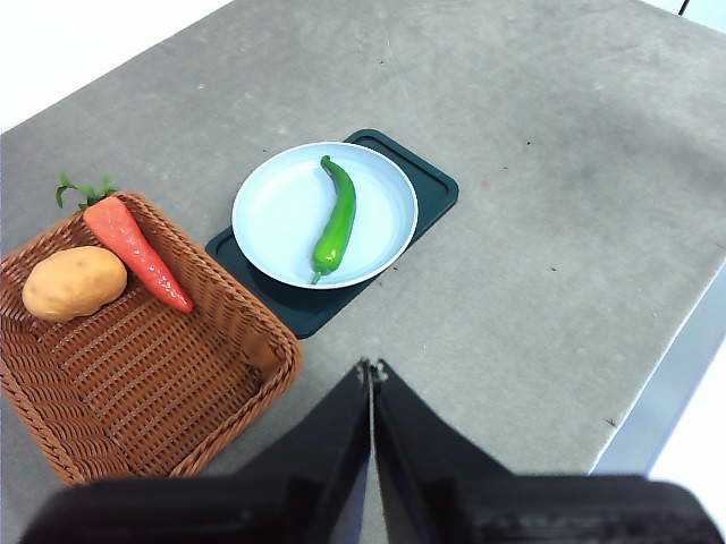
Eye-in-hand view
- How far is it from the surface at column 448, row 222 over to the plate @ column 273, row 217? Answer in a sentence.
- Measured point to point, the surface at column 448, row 222 and the plate @ column 273, row 217 are 19.8 cm apart.
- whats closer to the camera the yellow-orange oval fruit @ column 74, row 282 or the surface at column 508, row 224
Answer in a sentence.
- Looking at the yellow-orange oval fruit @ column 74, row 282 and the surface at column 508, row 224, what sits nearer the lens is the yellow-orange oval fruit @ column 74, row 282.
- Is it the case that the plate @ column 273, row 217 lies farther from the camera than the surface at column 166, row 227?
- yep
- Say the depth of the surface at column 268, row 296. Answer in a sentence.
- From the viewpoint of this photo, the surface at column 268, row 296 is 53.0 cm away.
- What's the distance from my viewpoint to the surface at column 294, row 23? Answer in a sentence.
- The surface at column 294, row 23 appears at a camera distance of 79.1 cm.
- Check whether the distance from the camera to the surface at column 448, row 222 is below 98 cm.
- yep
